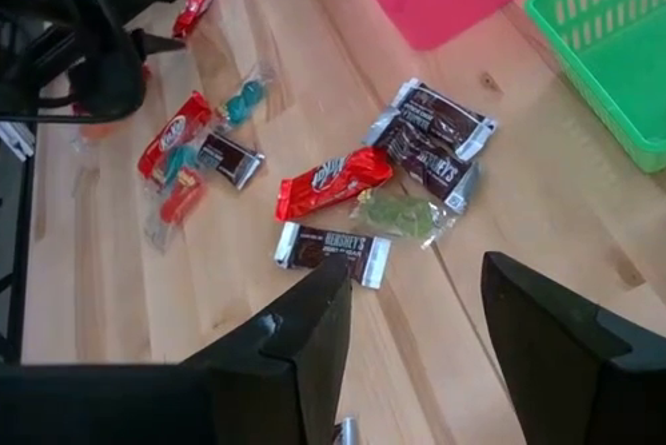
[request] how far is the red candy near (333, 183) away from the gripper tips
Measure in inches. Leave out the unit.
[reply] 7.3
[request] Which vertical way does the arm shift, in its camera's picture, to aim straight at the green basket near (653, 28)?
[reply] up
[request] Compute the distance along the gripper's forward axis from the finger tips to the green basket near (653, 28). Measure in inches. Leave out the unit.
[reply] 7.0
[request] Fingertips to the dark wrapper near (306, 243): how far? Measure in inches. Leave out the unit.
[reply] 7.6
[request] Left or right of the gripper: the green basket near (653, 28)?
[reply] right
